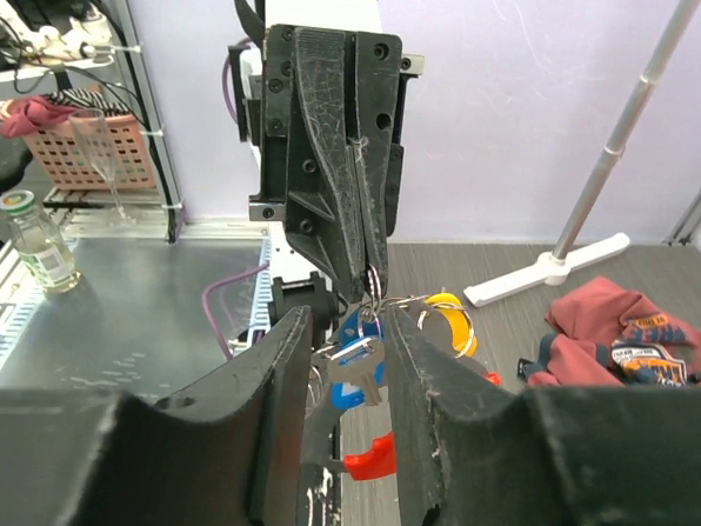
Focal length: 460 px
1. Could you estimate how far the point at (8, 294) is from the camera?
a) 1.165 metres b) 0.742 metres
b) 0.742 metres
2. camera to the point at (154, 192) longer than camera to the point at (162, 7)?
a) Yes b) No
a) Yes
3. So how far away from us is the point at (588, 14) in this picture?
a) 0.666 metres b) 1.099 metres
a) 0.666 metres
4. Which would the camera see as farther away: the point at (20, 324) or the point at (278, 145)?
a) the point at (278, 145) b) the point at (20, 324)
b) the point at (20, 324)
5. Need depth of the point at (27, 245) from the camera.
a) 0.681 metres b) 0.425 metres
a) 0.681 metres
